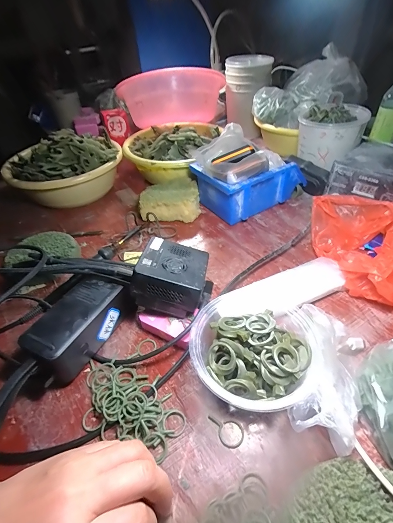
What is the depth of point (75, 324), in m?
0.279
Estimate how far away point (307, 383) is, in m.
0.237
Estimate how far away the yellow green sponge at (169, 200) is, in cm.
50.6
